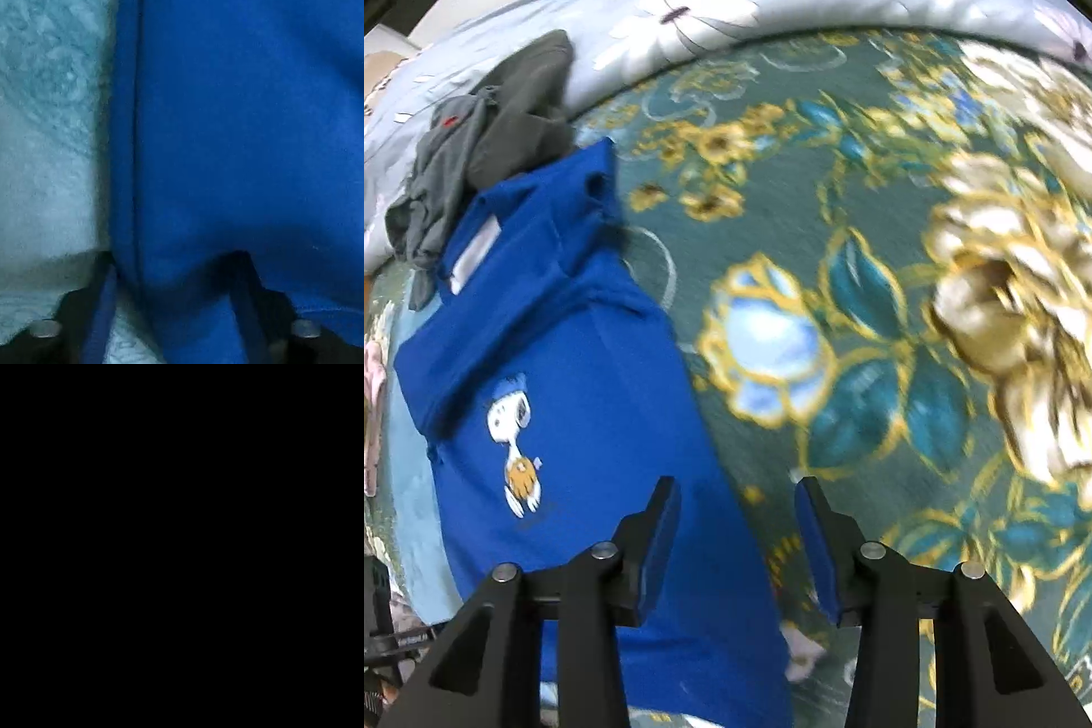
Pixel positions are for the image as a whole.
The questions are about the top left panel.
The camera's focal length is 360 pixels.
Q1. What's farther from the viewpoint: the spot at [205, 90] or the spot at [62, 357]?
A1. the spot at [205, 90]

Q2. Can you tell how far the spot at [64, 24] is from the camera?
A2. 4.2 inches

Q3. how far is it the spot at [47, 102] to the spot at [163, 118]
A3. 1.6 inches

Q4. Give me the range from the camera to the spot at [163, 118].
A4. 4.4 inches

Q5. How far does the camera sit from the spot at [47, 102]?
A5. 4.5 inches

Q6. How far from the spot at [187, 139] is the spot at [62, 357]?
A6. 3.0 inches

Q7. the depth at the spot at [187, 139]?
A7. 4.5 inches

